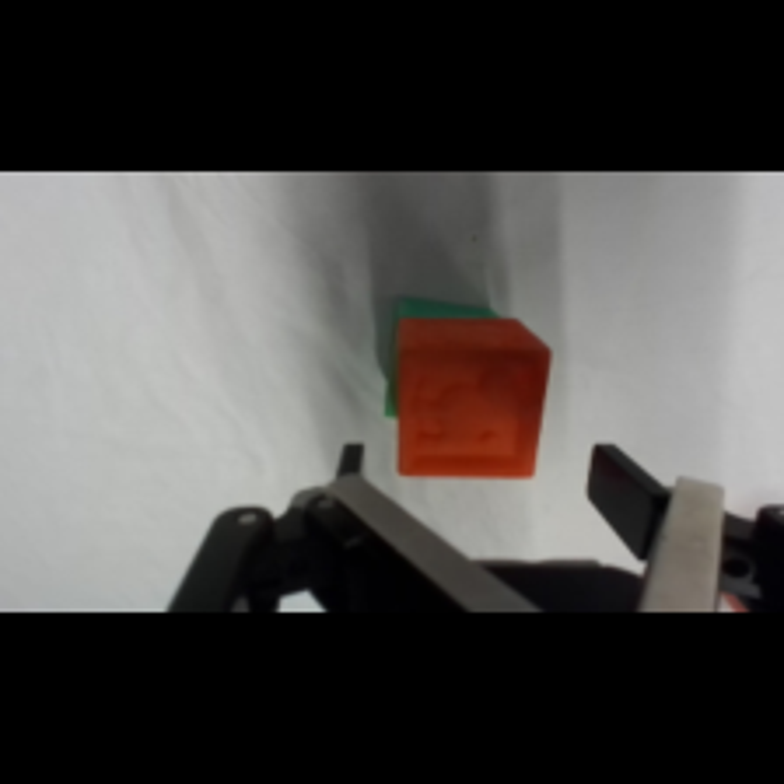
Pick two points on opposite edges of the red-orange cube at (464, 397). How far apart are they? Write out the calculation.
Physical span ~ 5.6 cm
Edge pixels: (400, 397), (544, 397)
Span in pixels = 544 - 400 = 144 px
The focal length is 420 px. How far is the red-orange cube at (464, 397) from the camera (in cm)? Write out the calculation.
Depth = focal length * physical span / span in pixels = 420 * 5.6 / 144 = 16.3 cm
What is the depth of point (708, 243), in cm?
24.0
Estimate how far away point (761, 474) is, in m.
0.294
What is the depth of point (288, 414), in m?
0.279
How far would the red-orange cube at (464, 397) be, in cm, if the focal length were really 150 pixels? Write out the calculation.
Depth = focal length * physical span / span in pixels = 150 * 5.6 / 144 = 5.8 cm
